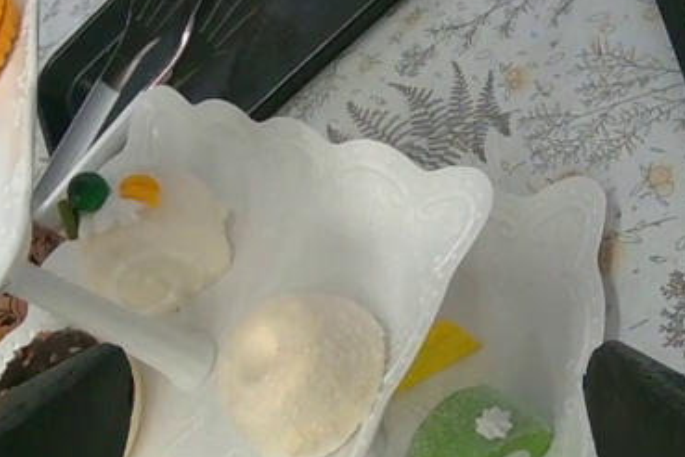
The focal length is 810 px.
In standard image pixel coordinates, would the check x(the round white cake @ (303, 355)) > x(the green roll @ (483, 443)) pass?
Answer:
No.
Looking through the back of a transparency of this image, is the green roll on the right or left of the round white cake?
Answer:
Left.
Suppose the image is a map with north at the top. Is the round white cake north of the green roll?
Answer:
Yes.
